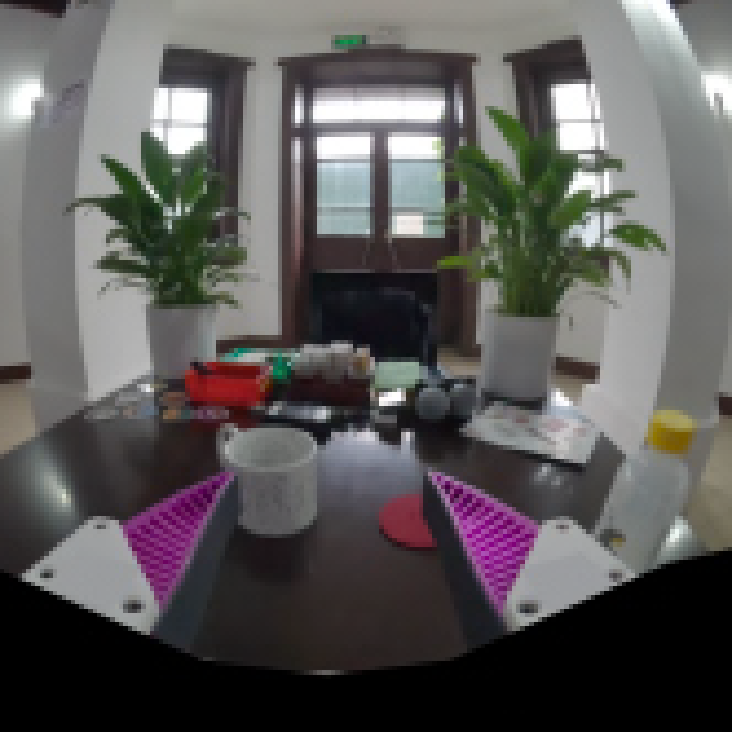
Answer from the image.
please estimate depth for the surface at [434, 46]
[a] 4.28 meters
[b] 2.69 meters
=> [b] 2.69 meters
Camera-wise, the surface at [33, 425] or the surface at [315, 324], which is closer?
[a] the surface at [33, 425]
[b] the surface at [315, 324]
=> [b] the surface at [315, 324]
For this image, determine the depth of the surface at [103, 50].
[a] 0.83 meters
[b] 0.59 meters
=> [a] 0.83 meters
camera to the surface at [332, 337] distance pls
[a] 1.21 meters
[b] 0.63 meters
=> [a] 1.21 meters
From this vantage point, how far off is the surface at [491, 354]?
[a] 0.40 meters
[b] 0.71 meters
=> [b] 0.71 meters
